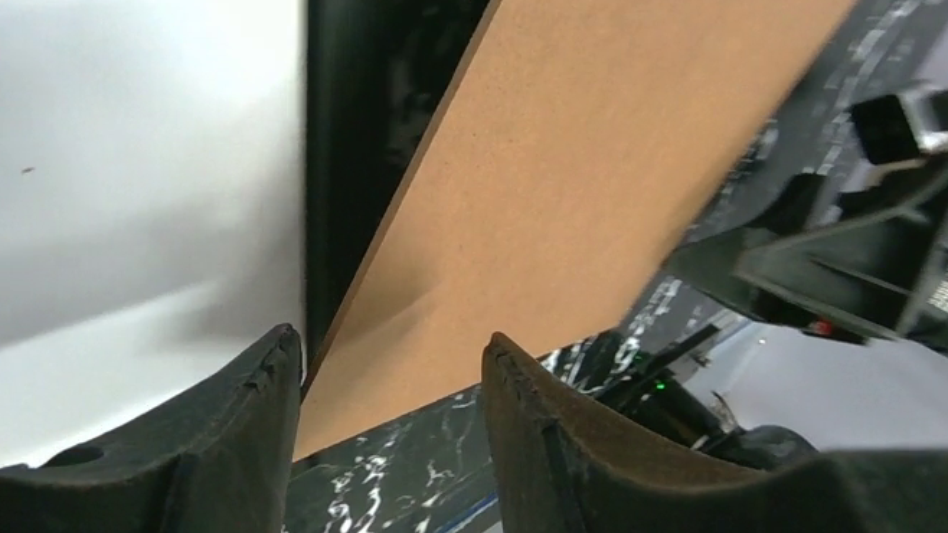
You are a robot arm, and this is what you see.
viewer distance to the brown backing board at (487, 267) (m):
0.224
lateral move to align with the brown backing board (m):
0.033 right
